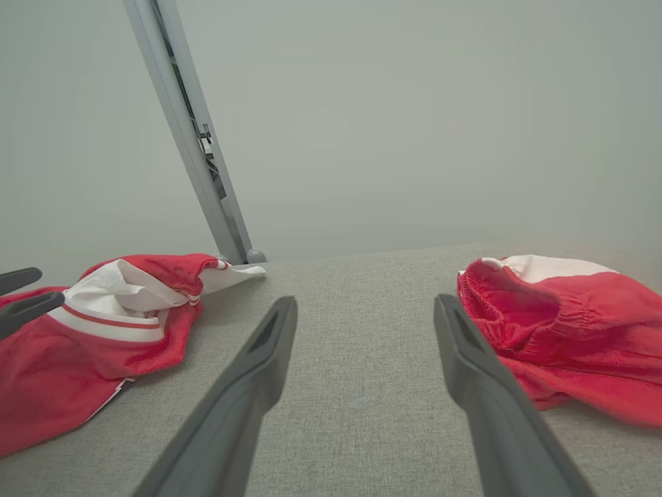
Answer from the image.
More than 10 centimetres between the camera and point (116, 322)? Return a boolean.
True
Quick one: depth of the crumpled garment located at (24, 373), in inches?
Maybe 9.3 inches.
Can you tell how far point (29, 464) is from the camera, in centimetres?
It's about 22.5 centimetres away.
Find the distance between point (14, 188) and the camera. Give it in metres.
0.709 metres, roughly.
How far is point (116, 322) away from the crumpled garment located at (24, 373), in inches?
I get 2.4 inches.
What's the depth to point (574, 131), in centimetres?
I'd say 57.1 centimetres.
